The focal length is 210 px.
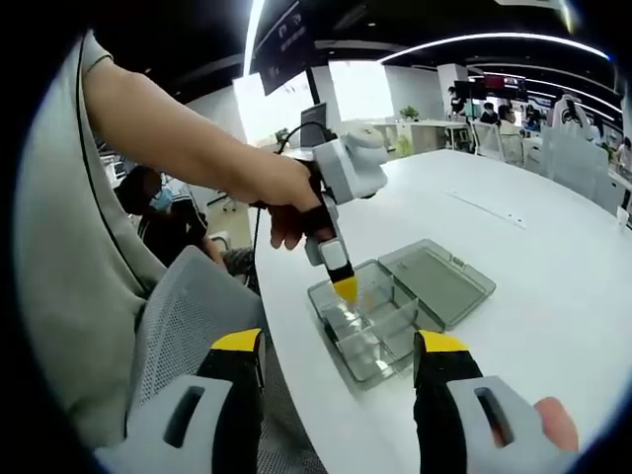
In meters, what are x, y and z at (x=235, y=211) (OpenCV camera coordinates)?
(-1.555, -0.450, 3.054)

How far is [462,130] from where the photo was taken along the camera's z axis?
3.26 meters

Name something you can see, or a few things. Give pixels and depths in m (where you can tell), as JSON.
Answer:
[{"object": "lid", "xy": [439, 277], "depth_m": 0.290}, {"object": "box", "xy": [381, 341], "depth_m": 0.247}, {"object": "grey mesh chair", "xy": [168, 326]}]

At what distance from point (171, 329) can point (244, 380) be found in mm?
203

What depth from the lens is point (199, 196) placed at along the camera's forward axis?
11.671 feet

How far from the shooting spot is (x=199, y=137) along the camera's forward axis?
0.501ft

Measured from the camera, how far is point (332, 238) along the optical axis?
20.3cm

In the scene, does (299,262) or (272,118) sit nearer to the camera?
(299,262)

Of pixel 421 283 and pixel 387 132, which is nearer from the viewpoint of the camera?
pixel 421 283

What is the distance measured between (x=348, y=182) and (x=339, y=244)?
0.198 ft

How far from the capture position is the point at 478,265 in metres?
0.31

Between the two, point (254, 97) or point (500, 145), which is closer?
point (500, 145)

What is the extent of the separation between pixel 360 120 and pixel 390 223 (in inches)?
193.06

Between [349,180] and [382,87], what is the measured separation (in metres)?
5.67

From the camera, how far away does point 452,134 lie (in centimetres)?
316.8

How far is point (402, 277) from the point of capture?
0.30m

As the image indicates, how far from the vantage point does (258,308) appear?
1.148 feet

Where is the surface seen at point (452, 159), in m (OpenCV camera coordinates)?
(0.616, -0.414, 0.884)
